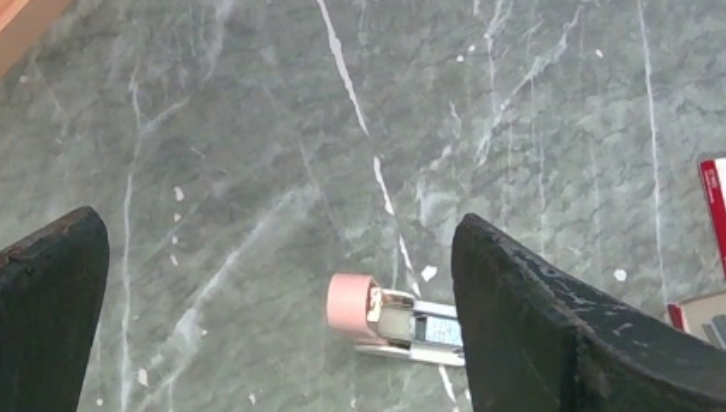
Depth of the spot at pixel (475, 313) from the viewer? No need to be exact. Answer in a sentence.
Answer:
The camera sees the spot at pixel (475, 313) at a depth of 13 cm.
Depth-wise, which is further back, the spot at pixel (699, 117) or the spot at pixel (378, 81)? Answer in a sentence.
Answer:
Seen from the camera, of the spot at pixel (699, 117) and the spot at pixel (378, 81) the further one is the spot at pixel (699, 117).
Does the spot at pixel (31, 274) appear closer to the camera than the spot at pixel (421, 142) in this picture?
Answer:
yes
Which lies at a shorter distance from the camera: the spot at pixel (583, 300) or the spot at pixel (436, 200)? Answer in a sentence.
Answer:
Weighing the spot at pixel (583, 300) against the spot at pixel (436, 200) for camera distance, the nearer is the spot at pixel (583, 300).
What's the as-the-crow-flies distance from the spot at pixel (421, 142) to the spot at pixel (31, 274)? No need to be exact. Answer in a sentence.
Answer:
The 3D distance between the spot at pixel (421, 142) and the spot at pixel (31, 274) comes to 30 cm.
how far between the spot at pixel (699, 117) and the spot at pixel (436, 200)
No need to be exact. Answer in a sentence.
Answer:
In the real scene, the spot at pixel (699, 117) and the spot at pixel (436, 200) are separated by 19 cm, point to point.
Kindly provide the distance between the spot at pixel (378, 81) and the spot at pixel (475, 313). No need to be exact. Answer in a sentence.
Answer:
The distance separating the spot at pixel (378, 81) and the spot at pixel (475, 313) is roughly 27 cm.
